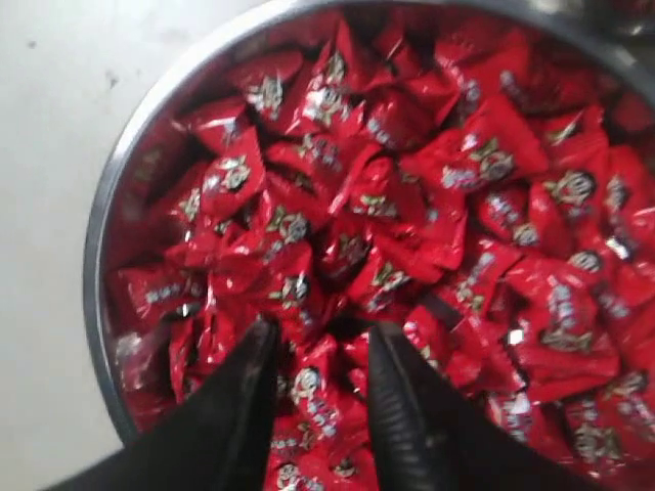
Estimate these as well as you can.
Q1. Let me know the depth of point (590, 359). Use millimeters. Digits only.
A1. 166

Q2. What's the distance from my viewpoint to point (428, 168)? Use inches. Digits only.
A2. 7.1

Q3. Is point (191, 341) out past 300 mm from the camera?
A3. no

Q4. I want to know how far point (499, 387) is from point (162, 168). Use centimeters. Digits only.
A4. 15.7

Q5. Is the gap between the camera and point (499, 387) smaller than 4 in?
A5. no

